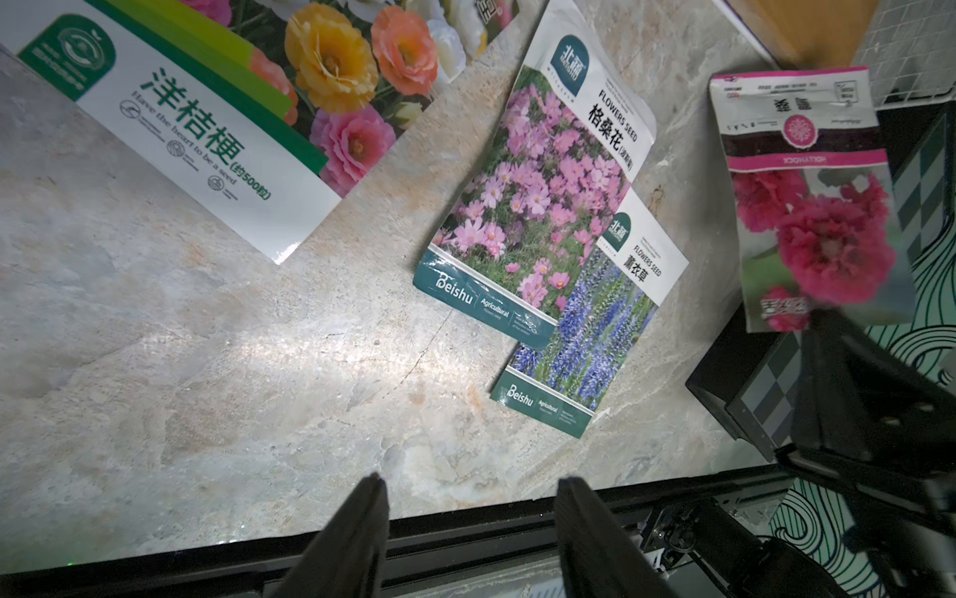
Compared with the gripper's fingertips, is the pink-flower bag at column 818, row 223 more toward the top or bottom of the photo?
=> top
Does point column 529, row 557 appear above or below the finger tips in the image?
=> below
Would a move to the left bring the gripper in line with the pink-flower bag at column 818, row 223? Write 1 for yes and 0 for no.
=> 0
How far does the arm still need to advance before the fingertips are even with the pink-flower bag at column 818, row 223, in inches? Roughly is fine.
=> 6
